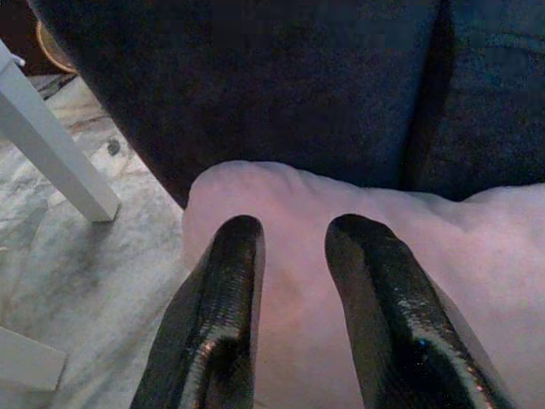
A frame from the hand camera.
1. which one closer to camera, point column 20, row 289 or point column 475, row 16?
Point column 475, row 16
2. Work out how far point column 528, row 36 is from the camera's viewpoint. Answer in centimeters.
19.7 cm
3. Identify whichever of point column 341, row 28 and point column 217, row 115 lies farther from the camera.
Point column 217, row 115
4. Please determine how far apart point column 528, row 36 and point column 264, row 89 are. Answer in centimeters.
15.1 cm
5. From this vantage point, how far off is point column 89, row 65 in centimeters?
23.6 cm
